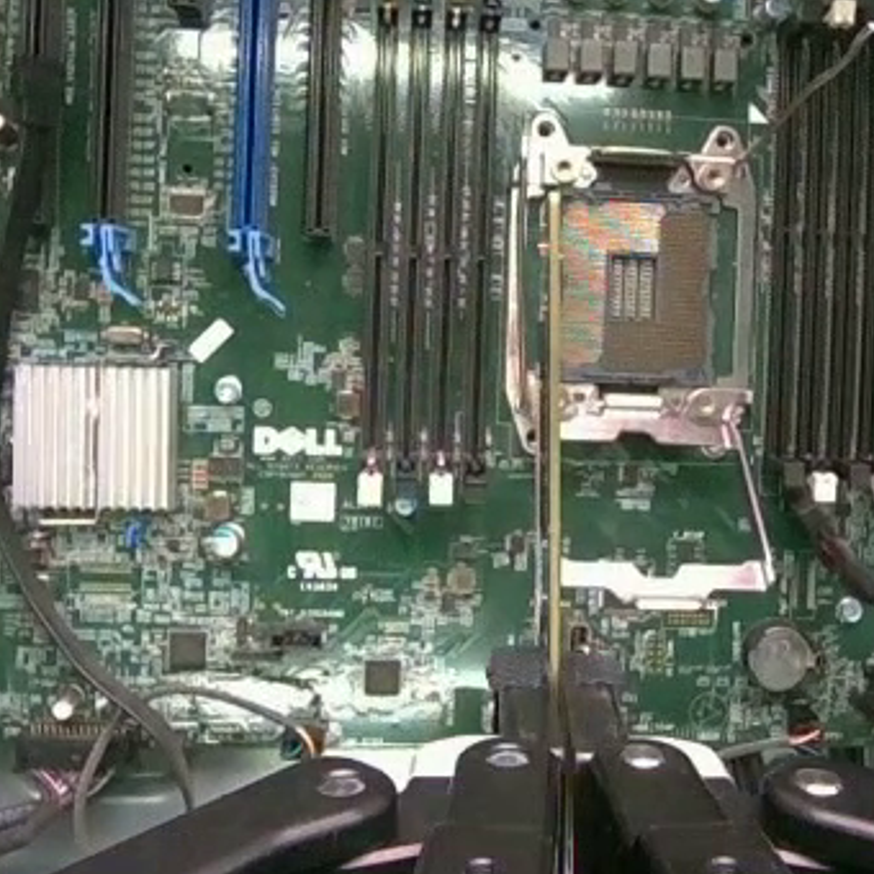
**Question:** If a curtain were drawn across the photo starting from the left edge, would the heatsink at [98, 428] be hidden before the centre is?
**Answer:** Yes

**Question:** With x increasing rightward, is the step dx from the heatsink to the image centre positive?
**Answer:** Yes

